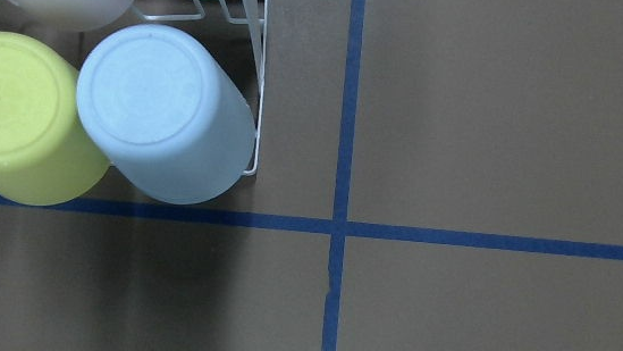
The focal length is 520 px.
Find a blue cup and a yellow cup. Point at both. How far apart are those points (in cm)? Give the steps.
Blue cup: at (163, 113), depth ~ 20.7 cm
Yellow cup: at (5, 113), depth ~ 20.8 cm
Gap in the image plane ~ 6.3 cm
Depth gap = 20.8 - 20.7 = 0.1 cm
Distance = sqrt(gap in the image plane**2 + depth gap**2) = sqrt(6.3**2 + 0.1**2) = 6.3 cm
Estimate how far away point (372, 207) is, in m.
0.361
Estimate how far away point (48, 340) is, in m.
0.350
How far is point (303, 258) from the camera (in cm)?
35.8
